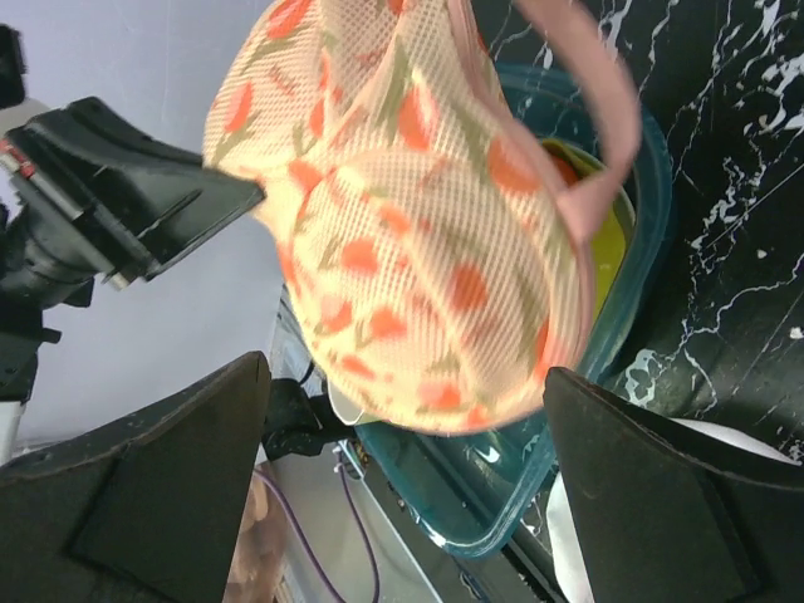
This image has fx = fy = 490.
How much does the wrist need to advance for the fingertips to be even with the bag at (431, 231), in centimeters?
7.8 centimeters.

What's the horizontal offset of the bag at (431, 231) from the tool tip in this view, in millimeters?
12 millimeters to the right.

